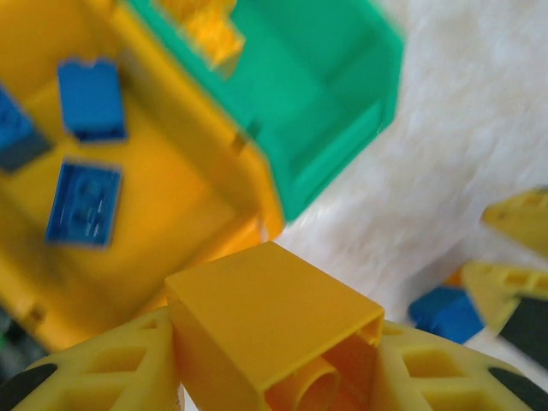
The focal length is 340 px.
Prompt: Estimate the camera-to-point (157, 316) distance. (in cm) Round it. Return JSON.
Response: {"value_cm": 9}

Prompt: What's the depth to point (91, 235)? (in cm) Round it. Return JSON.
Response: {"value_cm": 19}

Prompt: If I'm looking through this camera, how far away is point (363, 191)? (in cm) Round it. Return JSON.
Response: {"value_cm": 27}

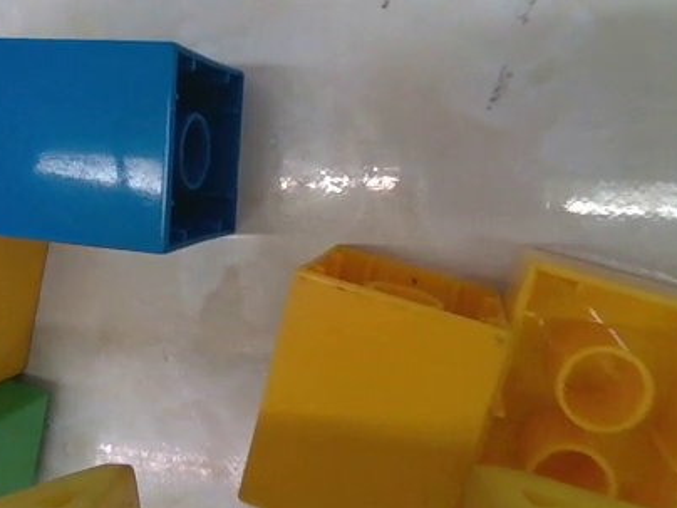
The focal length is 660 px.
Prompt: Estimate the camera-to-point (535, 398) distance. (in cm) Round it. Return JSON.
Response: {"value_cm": 11}

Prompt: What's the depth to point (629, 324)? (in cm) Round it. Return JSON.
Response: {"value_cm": 11}

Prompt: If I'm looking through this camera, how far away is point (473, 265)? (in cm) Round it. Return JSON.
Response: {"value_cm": 12}

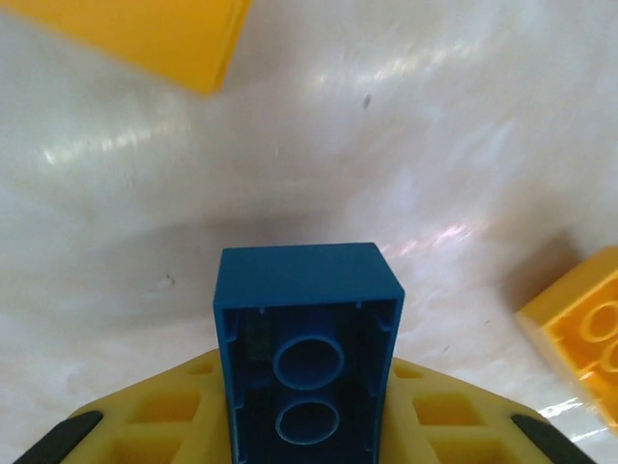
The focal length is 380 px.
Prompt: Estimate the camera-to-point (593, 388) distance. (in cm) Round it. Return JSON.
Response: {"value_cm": 11}

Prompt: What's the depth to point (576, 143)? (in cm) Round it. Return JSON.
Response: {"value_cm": 11}

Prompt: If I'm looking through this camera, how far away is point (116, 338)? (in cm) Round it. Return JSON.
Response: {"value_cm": 11}

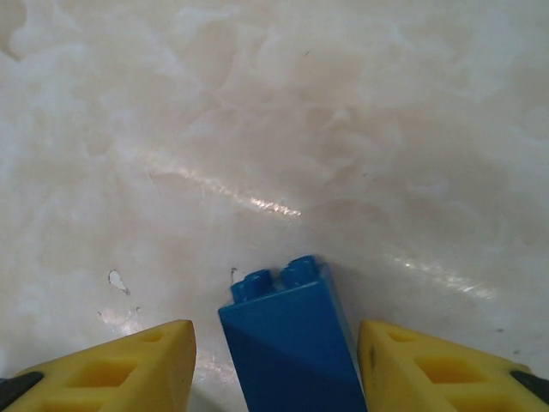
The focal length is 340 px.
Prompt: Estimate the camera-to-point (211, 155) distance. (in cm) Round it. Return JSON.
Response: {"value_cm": 13}

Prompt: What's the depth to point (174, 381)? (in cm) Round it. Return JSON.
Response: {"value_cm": 8}

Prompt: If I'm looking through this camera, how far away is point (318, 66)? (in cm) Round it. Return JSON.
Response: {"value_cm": 12}

